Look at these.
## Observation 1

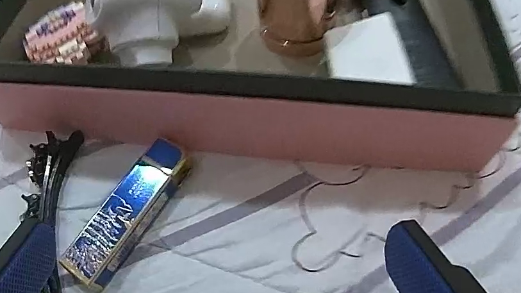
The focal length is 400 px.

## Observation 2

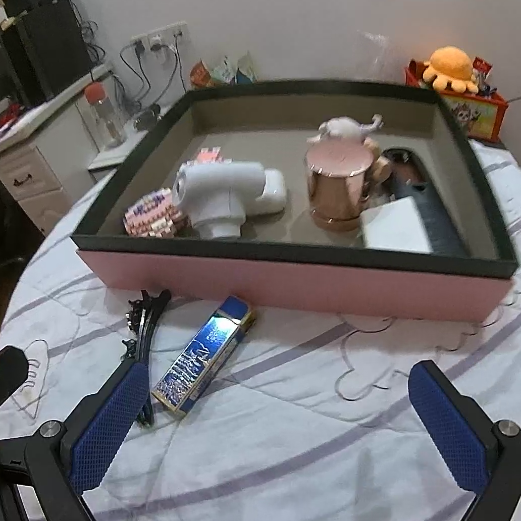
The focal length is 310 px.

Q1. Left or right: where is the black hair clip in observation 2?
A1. left

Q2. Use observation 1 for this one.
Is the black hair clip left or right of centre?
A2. left

